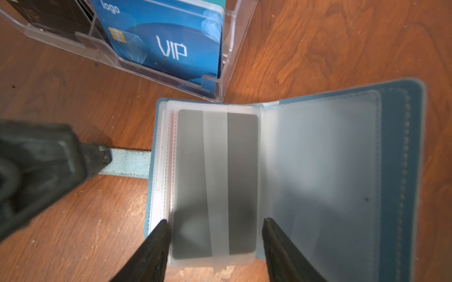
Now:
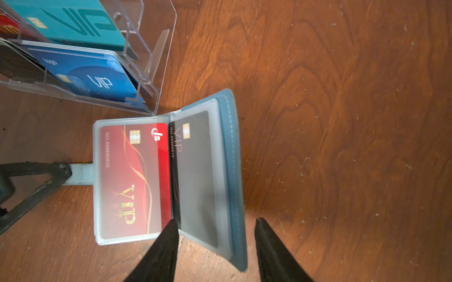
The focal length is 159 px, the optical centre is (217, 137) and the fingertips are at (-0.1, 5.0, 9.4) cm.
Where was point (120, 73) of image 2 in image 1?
[211, 42]
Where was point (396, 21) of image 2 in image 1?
out of view
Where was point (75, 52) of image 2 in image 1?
[160, 0]
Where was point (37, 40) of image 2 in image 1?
out of view
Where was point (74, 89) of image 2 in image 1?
[123, 52]
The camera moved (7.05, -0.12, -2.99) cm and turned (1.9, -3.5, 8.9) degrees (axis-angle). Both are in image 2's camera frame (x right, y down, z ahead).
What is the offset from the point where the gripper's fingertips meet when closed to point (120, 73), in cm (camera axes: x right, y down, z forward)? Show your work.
Match in image 1: (211, 42)
Lens distortion: small
With the camera's turn undone = (211, 42) rotated by (-1.9, 3.5, -8.9) degrees = (207, 51)
Parallax in x = 207 - 120 = 87 px
Pixels from centre = 207 - 217 = -10 px
Depth = (focal length * move right - pixels from centre * move ahead) / parallax = (159 * 7.05 - (-10) * (-2.99)) / 87 = (1120.95 - 29.9) / 87 = 1091.05 / 87 = 12.5 cm
Right of the camera: about -7.6 cm
Down from the camera: about -4.7 cm
From the fingertips = (right, down, depth) - fingertips = (-7.6, -4.7, 12.5) - (-0.1, 5.0, 9.4) = (-7.5, -9.7, 3.1) cm
Between the fingers? no
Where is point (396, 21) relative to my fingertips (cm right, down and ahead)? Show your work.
Match in image 1: out of view, so can't triangulate
Depth by eye: about 13.4 cm
Right of the camera: about 15.2 cm
Down from the camera: about -9.2 cm
From the fingertips = (right, down, depth) - fingertips = (15.2, -9.2, 13.4) - (-0.1, 5.0, 9.4) = (15.3, -14.2, 4.0) cm
Between the fingers? no
